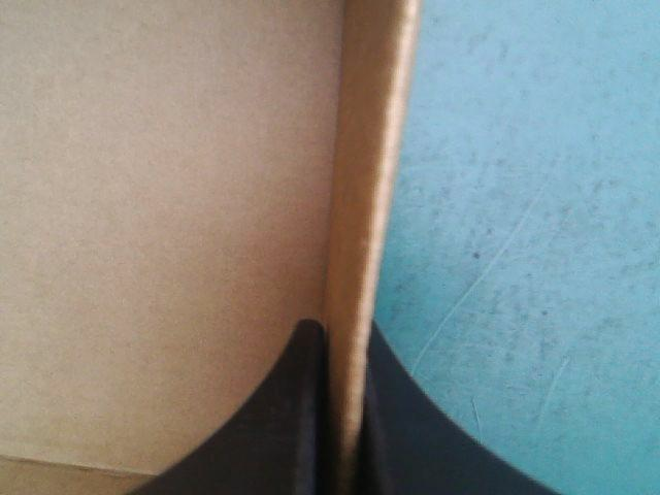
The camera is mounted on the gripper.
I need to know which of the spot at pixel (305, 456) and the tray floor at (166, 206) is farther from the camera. Looks like the tray floor at (166, 206).
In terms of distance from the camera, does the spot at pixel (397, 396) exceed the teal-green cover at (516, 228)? No.
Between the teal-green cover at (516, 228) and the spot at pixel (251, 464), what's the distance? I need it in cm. 13.8 cm
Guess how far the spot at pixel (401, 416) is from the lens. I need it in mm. I'd estimate 79 mm.
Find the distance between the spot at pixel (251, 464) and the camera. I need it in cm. The depth is 6.6 cm.
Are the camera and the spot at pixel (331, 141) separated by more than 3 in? Yes.
